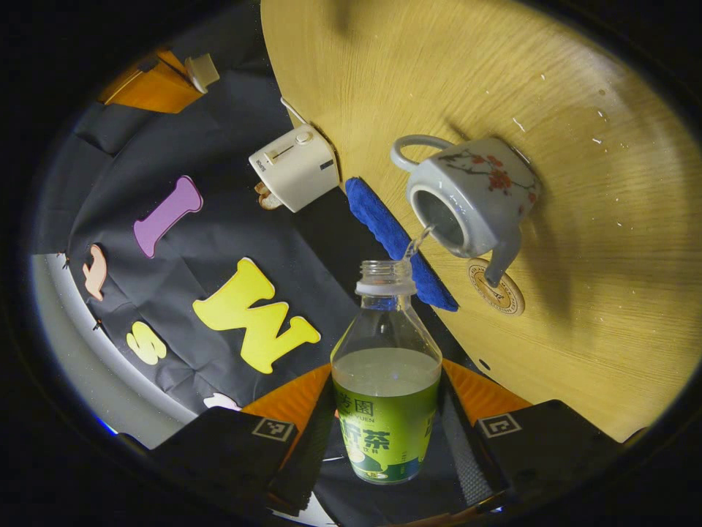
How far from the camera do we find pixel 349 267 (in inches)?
24.19

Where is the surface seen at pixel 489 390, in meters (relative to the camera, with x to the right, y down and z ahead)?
(0.058, 0.064, 0.074)

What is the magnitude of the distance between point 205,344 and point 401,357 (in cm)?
79.3

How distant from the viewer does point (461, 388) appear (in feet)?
0.269

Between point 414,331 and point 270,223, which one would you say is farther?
point 270,223

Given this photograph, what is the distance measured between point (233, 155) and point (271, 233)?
11.74 inches

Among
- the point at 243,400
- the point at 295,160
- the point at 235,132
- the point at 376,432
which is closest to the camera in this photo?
the point at 376,432

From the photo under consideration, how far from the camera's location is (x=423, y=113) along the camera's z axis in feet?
0.469

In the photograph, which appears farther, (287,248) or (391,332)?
(287,248)

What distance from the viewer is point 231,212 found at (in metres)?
0.577

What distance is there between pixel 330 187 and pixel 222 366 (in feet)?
2.402

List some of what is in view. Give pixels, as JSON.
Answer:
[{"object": "clear water bottle", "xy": [387, 367]}, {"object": "wooden table", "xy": [610, 241]}, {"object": "round coaster", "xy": [501, 293]}, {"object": "grey flowered teapot", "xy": [474, 197]}]

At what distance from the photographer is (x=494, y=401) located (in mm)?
64

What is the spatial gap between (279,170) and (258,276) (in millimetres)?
341

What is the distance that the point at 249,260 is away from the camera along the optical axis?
1.969ft

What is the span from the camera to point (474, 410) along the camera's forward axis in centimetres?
6.1

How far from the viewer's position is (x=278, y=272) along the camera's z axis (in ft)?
1.998

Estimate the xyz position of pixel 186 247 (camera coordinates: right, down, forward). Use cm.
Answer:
(-50.3, -5.7, 57.4)
